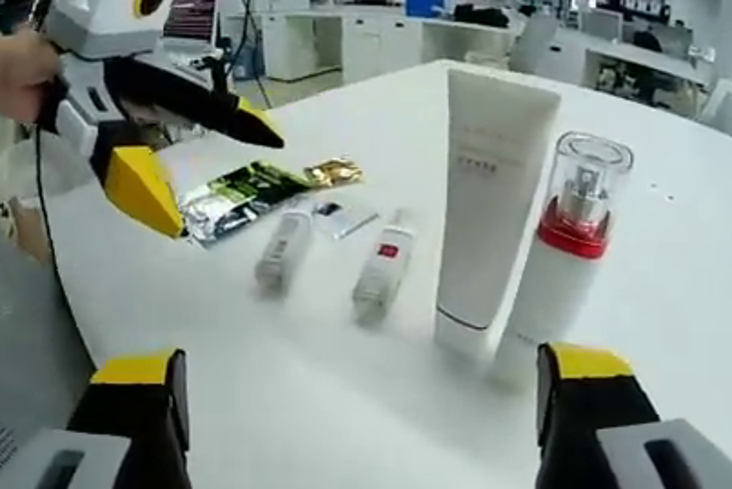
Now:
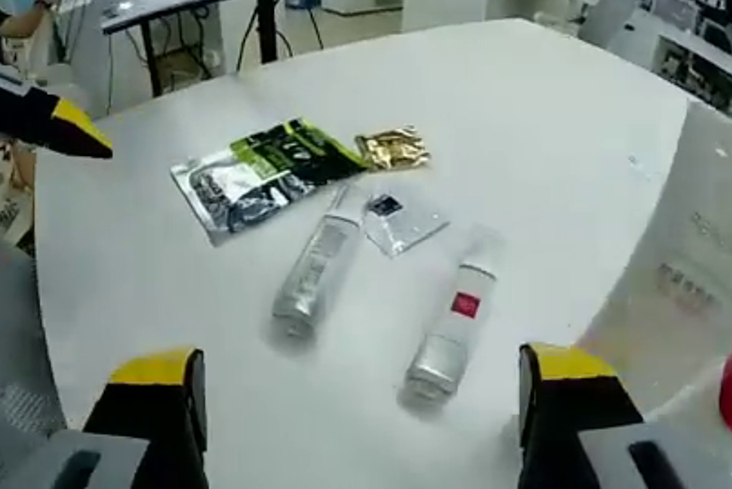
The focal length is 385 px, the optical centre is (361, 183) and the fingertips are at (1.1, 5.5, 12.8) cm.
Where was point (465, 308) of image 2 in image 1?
[387, 252]
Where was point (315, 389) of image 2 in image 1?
[283, 324]
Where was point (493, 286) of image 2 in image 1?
[411, 241]
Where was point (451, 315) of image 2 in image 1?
[377, 257]
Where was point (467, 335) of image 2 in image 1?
[392, 269]
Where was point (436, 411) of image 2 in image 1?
[378, 326]
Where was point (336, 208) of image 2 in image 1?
[292, 208]
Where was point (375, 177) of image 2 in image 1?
[320, 193]
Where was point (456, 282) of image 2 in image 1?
[381, 240]
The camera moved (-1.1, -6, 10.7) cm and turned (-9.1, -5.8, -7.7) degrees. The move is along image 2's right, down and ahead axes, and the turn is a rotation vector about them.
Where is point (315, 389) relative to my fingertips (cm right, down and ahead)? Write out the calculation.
Same point in image 1: (283, 324)
Lens distortion: too large to triangulate
Depth by eye ≈ 19.5 cm
Right of the camera ≈ -2.6 cm
Down from the camera ≈ 11.7 cm
From the fingertips = (right, down, depth) - fingertips = (-2.6, 11.7, 19.5) - (1.1, 5.5, 12.8) = (-3.7, 6.2, 6.7) cm
Is that point where the fingertips would close? no
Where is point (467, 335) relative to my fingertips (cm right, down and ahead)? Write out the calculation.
Same point in image 1: (392, 269)
Lens distortion: too large to triangulate
Depth by eye ≈ 19.5 cm
Right of the camera ≈ 5.9 cm
Down from the camera ≈ 8.4 cm
From the fingertips = (right, down, depth) - fingertips = (5.9, 8.4, 19.5) - (1.1, 5.5, 12.8) = (4.8, 2.9, 6.7) cm
Is that point where the fingertips would close? no
